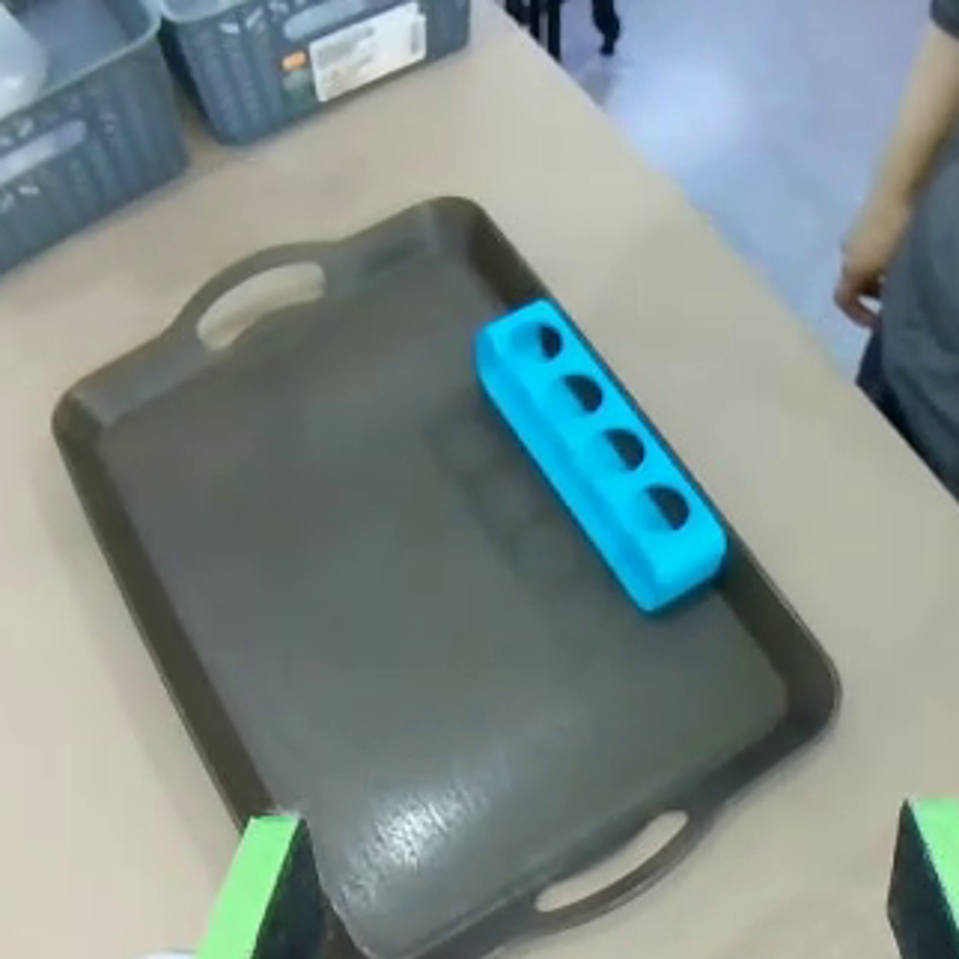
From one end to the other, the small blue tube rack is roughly 174 millimetres.
